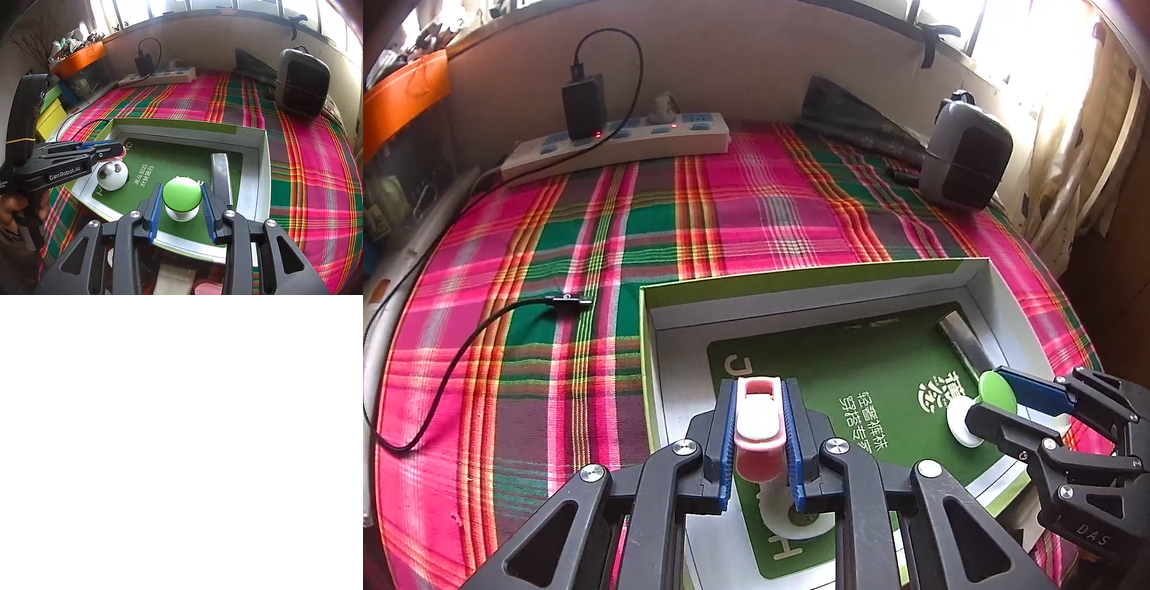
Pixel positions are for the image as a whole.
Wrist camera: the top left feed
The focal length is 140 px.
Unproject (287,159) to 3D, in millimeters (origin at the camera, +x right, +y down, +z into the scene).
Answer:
(152, 10, 157)

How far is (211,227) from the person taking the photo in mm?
72

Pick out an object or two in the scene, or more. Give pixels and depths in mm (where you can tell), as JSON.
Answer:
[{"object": "green-capped white knob", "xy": [182, 194], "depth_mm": 106}, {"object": "grey heater", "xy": [303, 82]}, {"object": "metal nail clipper", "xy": [223, 176], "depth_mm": 147}, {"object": "white panda-faced ball", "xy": [112, 176], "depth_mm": 163}]

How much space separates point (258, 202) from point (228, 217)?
3.21 inches

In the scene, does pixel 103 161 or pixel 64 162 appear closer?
pixel 64 162

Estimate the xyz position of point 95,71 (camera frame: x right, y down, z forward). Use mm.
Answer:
(-359, -341, 435)

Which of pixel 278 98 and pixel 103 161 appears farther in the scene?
pixel 278 98

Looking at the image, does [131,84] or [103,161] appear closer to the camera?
[103,161]

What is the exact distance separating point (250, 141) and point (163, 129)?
12.3 centimetres

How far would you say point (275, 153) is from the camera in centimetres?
16.7

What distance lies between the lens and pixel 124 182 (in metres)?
0.170

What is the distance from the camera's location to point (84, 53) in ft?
1.059

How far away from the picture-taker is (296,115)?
209 millimetres

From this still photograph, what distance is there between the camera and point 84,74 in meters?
0.390

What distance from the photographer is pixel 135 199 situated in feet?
0.516

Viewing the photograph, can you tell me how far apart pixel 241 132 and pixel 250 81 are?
0.876 ft

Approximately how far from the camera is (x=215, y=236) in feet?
0.207

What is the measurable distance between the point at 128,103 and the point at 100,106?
0.387 feet
